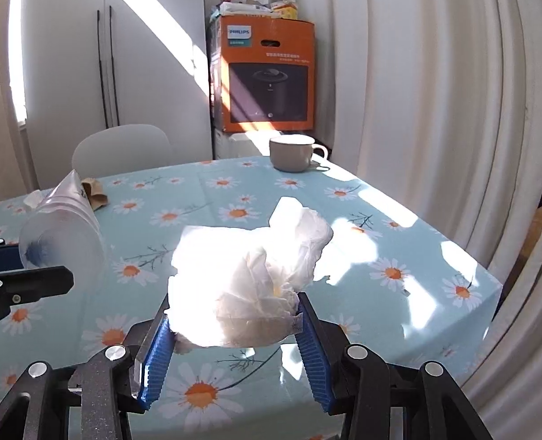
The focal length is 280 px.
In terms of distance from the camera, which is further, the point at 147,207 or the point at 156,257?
the point at 147,207

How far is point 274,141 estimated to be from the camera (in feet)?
1.885

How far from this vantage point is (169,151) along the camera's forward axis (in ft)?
3.180

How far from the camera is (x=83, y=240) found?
12.4 centimetres

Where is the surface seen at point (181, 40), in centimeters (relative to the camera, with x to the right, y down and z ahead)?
(-39.9, -88.8, 108.4)

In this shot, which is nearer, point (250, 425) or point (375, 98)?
point (250, 425)

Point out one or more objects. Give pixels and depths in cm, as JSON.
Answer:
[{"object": "tissue wad", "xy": [251, 277], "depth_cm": 9.7}]

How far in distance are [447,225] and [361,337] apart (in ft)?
2.305

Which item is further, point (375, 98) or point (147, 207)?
point (375, 98)

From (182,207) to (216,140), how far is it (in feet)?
3.358

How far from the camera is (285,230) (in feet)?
0.415

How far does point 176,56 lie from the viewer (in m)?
1.111

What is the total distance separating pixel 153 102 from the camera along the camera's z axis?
1.167 m

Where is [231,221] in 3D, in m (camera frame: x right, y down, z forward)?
(-0.057, 0.002, 0.395)

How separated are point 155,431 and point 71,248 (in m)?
0.135

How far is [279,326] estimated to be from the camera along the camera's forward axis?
3.79 inches

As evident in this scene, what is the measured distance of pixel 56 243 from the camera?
118 mm

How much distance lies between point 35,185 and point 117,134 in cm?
71.0
